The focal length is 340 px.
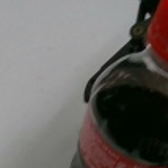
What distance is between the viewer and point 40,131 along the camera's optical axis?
318 millimetres

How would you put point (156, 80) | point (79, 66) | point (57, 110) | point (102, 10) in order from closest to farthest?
point (156, 80) < point (57, 110) < point (79, 66) < point (102, 10)

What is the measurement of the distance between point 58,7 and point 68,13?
16mm

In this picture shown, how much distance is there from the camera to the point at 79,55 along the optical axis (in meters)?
0.394

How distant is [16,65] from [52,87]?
0.048 meters

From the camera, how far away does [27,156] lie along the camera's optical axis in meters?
0.297

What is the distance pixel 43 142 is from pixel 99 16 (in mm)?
203

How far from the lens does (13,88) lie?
13.66 inches

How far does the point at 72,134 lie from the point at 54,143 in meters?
0.021

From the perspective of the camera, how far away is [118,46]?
0.415 m

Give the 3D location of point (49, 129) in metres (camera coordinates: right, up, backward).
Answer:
(-0.033, -0.043, -0.320)

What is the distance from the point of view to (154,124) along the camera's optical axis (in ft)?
0.559

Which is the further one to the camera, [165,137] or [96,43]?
[96,43]

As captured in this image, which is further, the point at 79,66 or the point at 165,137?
the point at 79,66

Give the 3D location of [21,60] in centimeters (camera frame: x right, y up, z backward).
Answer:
(-6.9, 2.5, -37.5)

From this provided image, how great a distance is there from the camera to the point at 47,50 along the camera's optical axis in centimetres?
39.1

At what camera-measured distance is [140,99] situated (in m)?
0.171
